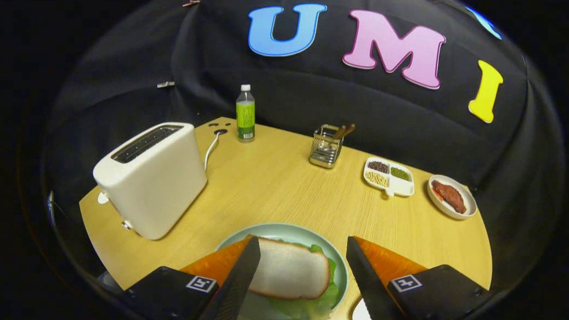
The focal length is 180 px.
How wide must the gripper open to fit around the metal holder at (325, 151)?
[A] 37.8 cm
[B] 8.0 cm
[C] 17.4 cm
B
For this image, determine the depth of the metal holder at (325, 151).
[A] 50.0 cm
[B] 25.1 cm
A
